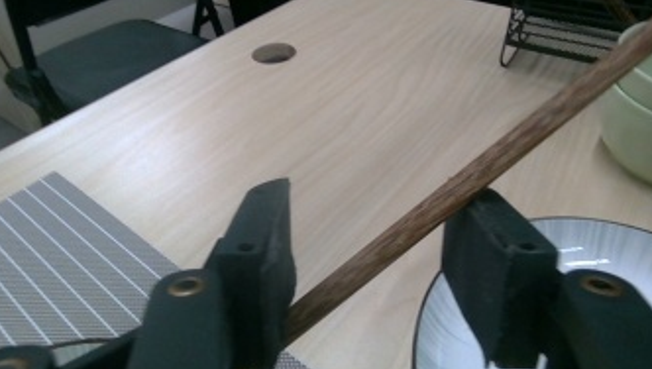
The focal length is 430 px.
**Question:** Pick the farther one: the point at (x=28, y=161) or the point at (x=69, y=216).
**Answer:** point at (x=28, y=161)

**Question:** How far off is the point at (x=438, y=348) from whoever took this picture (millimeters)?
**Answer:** 196

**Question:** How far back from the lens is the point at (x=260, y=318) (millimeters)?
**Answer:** 71

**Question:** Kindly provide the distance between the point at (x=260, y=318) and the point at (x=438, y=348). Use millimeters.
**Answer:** 150

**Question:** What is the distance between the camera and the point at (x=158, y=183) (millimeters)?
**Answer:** 330

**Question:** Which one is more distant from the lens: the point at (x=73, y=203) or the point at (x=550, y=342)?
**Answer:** point at (x=73, y=203)

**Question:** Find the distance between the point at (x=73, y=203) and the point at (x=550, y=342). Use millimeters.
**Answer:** 339

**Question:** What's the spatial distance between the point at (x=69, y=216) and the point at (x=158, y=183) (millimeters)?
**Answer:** 65

